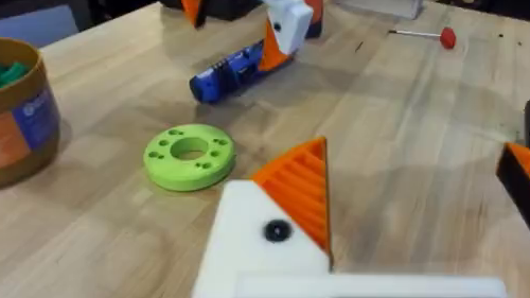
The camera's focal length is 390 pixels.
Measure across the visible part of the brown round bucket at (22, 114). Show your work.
Real size ≈ 13.7 cm
Opposite edges: (22, 42), (22, 177)
Size in pixels = 177 − 42 = 135 px
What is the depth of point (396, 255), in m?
0.339
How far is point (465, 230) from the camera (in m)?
0.367
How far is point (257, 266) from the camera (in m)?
0.131
